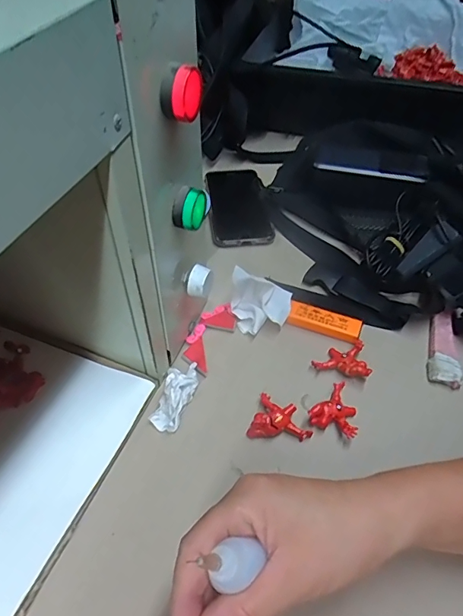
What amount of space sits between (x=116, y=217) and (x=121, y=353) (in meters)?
0.15

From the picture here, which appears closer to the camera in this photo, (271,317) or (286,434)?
(286,434)

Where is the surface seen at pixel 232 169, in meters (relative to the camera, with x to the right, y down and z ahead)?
(0.001, -0.182, 0.600)

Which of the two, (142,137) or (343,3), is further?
(343,3)

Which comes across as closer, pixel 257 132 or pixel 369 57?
pixel 257 132

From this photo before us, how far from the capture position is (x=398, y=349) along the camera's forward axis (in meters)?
0.42

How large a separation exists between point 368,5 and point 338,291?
24.62 inches

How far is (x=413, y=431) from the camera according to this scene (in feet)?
1.36

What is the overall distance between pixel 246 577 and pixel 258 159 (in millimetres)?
535

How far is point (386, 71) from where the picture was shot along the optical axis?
77.7cm

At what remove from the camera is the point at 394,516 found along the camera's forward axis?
23.3cm

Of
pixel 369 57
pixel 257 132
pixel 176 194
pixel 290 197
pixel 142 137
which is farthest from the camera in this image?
pixel 369 57

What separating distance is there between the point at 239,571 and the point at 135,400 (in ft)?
0.57

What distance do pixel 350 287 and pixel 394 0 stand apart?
0.63 m

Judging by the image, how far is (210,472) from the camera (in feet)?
1.12

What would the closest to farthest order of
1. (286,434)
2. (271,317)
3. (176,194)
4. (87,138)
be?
(87,138)
(176,194)
(286,434)
(271,317)

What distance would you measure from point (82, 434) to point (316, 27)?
0.81 metres

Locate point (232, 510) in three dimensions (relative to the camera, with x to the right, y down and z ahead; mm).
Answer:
(0, 104, 228)

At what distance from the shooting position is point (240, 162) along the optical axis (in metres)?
0.62

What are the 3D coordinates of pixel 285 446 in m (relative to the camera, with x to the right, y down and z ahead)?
(0.043, 0.110, 0.354)

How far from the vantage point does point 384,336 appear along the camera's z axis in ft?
1.40

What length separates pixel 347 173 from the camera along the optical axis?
51.9cm

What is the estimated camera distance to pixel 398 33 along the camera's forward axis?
2.618 feet
